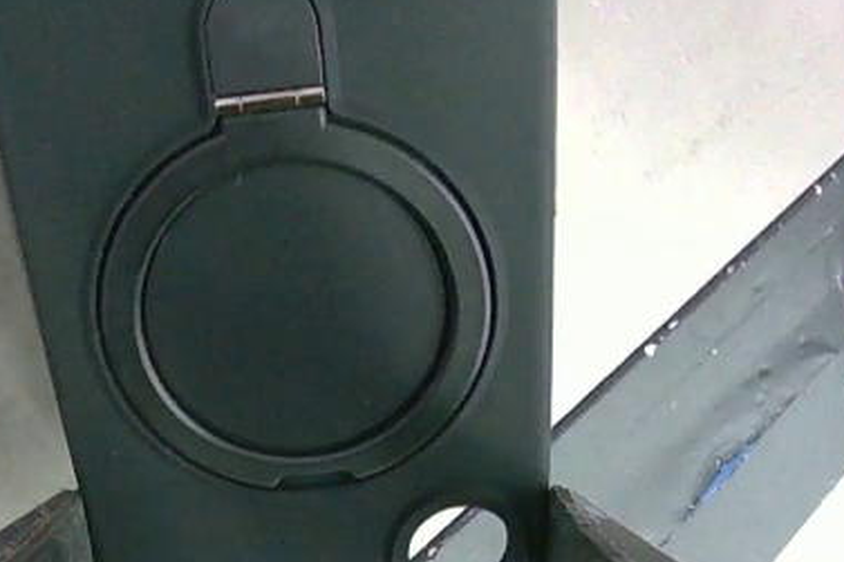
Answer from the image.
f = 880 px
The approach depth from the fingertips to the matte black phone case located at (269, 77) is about 0.9in.
